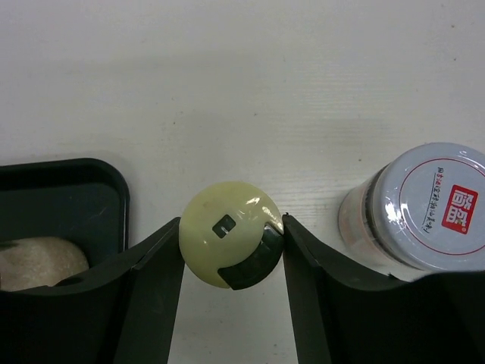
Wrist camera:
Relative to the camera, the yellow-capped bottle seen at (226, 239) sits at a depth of 12.4 centimeters.
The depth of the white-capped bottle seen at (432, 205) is 13.5 centimeters.
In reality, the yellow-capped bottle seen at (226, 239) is 4.4 centimeters wide.
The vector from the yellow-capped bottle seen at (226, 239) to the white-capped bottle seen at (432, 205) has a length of 9.5 centimeters.
